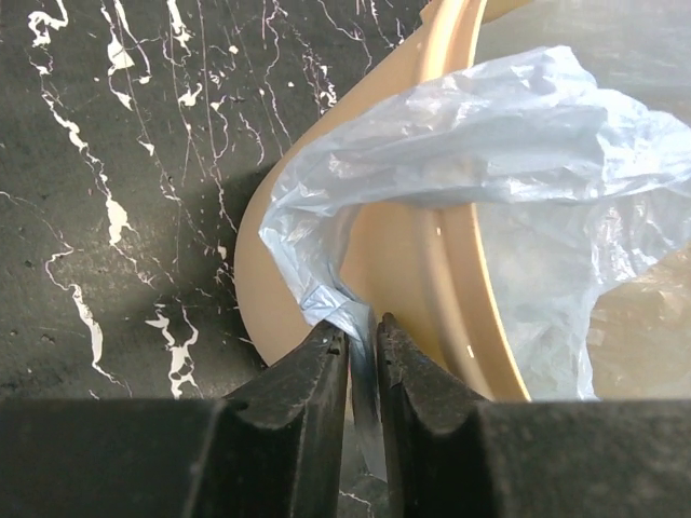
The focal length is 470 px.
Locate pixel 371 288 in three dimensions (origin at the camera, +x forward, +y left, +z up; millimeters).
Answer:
(150, -9, -10)

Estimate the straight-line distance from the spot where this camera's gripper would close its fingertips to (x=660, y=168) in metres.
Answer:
0.113

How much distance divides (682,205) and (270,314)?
0.214 m

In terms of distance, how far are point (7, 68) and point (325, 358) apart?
29.6 centimetres

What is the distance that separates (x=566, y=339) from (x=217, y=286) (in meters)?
0.225

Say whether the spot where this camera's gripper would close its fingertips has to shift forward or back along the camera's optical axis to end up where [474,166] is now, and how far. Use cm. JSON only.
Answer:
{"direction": "back", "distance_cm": 2.3}

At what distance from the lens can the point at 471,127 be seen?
12.3cm

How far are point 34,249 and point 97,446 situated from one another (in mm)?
293

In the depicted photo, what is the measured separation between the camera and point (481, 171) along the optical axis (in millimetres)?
126

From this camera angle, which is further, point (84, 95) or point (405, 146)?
point (84, 95)

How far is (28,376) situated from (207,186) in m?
0.156

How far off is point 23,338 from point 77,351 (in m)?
0.028

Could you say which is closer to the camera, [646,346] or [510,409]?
[510,409]

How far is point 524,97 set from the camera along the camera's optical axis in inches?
4.96

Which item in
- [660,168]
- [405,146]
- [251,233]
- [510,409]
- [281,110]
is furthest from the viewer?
[281,110]

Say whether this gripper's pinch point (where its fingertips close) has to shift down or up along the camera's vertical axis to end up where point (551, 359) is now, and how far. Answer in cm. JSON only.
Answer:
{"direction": "down", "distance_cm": 2.3}

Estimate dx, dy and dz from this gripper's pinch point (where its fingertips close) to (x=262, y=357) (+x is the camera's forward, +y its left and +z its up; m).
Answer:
(0.163, 0.060, -0.046)

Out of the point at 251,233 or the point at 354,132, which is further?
the point at 251,233

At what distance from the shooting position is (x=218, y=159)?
33.7 centimetres

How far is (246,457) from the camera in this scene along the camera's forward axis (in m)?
0.044

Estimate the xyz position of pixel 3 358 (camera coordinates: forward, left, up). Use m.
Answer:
(0.262, 0.187, -0.055)

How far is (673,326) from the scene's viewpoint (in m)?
0.233

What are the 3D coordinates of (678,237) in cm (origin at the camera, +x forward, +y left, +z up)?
(19.5, -14.5, 0.9)

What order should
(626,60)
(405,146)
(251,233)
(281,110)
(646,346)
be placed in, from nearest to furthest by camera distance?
(405,146)
(626,60)
(646,346)
(251,233)
(281,110)

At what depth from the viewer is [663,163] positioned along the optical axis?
15.2 centimetres

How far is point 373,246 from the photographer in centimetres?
14.8

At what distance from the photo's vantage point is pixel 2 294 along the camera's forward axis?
10.46 inches
